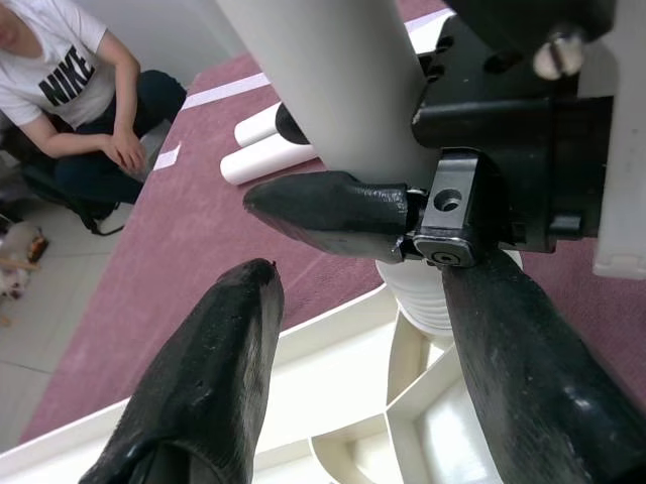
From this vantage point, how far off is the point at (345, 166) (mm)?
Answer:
109 millimeters
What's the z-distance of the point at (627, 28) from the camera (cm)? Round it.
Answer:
6 centimeters
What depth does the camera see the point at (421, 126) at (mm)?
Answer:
90 millimeters
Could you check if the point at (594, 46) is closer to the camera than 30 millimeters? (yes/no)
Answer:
No
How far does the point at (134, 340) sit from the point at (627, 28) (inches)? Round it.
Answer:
14 inches
